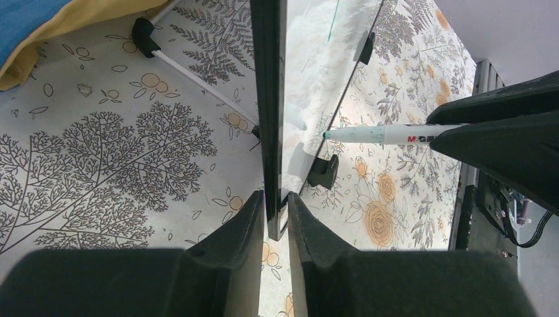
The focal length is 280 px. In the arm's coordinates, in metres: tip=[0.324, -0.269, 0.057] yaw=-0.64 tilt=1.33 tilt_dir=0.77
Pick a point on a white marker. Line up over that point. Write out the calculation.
White marker: pixel (393, 133)
Spot straight below the gripper: (237, 214)
Offset right in the image: about 0.035 m
Offset up in the image: about 0.025 m
Image right, in the arm's axes = (cos(yaw), sin(yaw)) = (cos(-0.64), sin(-0.64)) = (0.802, -0.597)
Image up, in the arm's axes = (-sin(yaw), cos(yaw)) = (0.597, 0.802)
Move = offset right * image right + offset up * image up = 0.035 * (0.802, -0.597) + 0.025 * (0.597, 0.802) = (0.043, -0.001) m
Target = tip + move = (0.324, -0.269) + (0.043, -0.001) = (0.367, -0.270) m
Distance to move = sqrt(0.043^2 + (-0.001)^2) = 0.043 m
Lined up already (within 0.02 m)? 0.043 >= 0.02, so no
